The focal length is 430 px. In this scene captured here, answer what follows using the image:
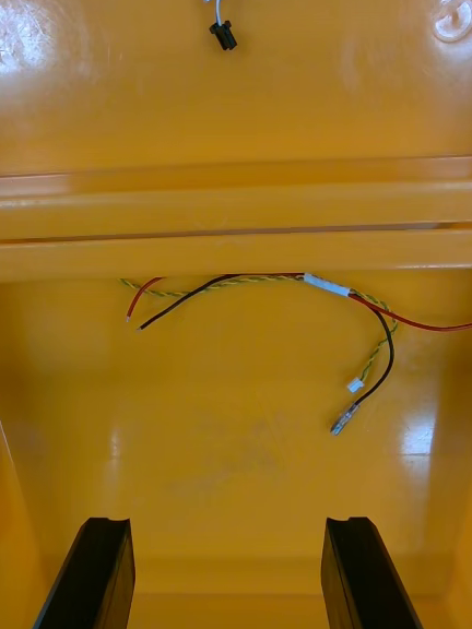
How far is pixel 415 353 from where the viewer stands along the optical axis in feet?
0.802

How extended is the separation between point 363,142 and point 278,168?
4.2 centimetres

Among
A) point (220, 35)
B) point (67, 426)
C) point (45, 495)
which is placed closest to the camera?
point (220, 35)

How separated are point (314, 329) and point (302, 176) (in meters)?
0.085

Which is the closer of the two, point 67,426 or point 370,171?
point 370,171

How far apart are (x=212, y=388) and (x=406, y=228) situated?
0.143 meters

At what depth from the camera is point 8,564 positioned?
0.273m

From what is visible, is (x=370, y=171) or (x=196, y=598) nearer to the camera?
(x=370, y=171)

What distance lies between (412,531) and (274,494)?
10.2cm

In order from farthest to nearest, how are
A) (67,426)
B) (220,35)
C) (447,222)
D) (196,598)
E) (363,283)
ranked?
(196,598)
(67,426)
(363,283)
(220,35)
(447,222)

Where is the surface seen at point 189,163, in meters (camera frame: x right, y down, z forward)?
(-0.022, -0.073, 0.207)

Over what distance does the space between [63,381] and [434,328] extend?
212 mm

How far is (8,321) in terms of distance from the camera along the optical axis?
0.785 ft

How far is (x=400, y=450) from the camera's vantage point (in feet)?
0.883

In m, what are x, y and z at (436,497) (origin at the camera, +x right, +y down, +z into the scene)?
(0.133, 0.121, 0.283)

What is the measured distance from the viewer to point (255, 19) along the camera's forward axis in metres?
0.185

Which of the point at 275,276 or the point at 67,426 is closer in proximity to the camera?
the point at 275,276

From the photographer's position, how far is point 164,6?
0.184 meters

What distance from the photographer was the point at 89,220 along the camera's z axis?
156 mm

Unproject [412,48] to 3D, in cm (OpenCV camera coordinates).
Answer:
(7.7, -11.6, 18.9)

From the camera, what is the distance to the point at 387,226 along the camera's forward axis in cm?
15.7

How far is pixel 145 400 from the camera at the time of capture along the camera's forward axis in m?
0.257
